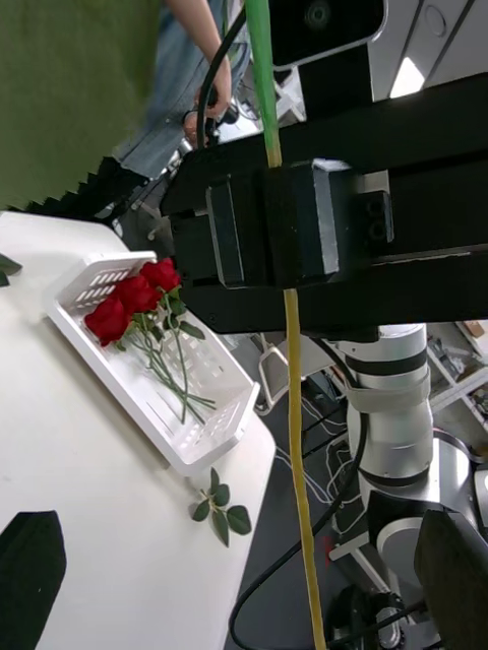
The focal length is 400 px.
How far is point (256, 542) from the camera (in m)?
2.081
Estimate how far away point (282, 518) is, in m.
2.434
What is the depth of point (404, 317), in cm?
13.5
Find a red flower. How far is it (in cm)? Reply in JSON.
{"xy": [111, 319], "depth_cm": 65.8}
